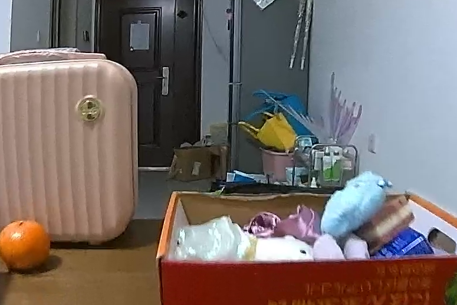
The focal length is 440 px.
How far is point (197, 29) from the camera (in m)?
4.52
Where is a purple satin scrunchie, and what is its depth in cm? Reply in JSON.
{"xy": [303, 224], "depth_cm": 48.1}
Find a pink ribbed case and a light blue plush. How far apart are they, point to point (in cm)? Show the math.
Pink ribbed case: at (28, 134), depth ≈ 49.5 cm
Light blue plush: at (352, 206), depth ≈ 43.0 cm
Difference in the image plane ≈ 37.8 cm
Depth difference = 49.5 - 43.0 = 6.5 cm
Straight-line distance = √(difference in the image plane² + depth difference²) = √(37.8² + 6.5²) = 38.4 cm
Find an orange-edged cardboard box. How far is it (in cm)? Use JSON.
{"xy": [244, 296], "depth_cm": 35.3}
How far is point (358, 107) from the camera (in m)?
2.11
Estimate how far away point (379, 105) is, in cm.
185.3
